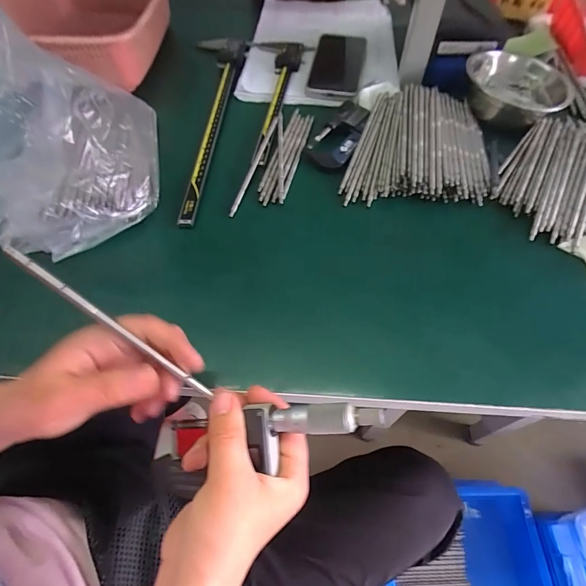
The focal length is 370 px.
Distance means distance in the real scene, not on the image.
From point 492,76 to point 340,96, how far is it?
19.7 cm

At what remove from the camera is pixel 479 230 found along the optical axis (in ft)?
1.239

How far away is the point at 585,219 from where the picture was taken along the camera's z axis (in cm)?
36.3

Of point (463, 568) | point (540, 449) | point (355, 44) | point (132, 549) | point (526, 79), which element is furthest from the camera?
point (540, 449)

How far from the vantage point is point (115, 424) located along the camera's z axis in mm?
406

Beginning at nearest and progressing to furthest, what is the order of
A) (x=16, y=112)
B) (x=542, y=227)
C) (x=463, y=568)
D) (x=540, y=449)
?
(x=16, y=112) < (x=542, y=227) < (x=463, y=568) < (x=540, y=449)

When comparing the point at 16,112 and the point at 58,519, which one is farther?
the point at 58,519

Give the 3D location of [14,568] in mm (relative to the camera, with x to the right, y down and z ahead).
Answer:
(-191, 191, 254)

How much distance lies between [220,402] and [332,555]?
0.271 m

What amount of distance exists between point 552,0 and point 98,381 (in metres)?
0.824

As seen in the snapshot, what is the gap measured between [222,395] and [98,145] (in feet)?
0.787

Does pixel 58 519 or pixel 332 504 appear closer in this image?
pixel 58 519

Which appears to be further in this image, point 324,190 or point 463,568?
point 463,568

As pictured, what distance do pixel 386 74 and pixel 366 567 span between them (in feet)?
2.119

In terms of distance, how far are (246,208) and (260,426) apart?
239 millimetres

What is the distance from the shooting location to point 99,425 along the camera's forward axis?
15.94 inches

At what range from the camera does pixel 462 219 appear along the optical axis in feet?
1.272

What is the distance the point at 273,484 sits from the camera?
21.2 cm

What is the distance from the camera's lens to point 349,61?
52.2cm

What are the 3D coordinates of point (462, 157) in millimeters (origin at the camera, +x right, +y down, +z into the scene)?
(187, -149, 401)

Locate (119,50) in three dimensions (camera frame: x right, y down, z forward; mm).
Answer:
(-188, -263, 417)

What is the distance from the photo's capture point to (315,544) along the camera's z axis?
0.378 meters

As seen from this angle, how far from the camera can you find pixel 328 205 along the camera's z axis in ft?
1.283
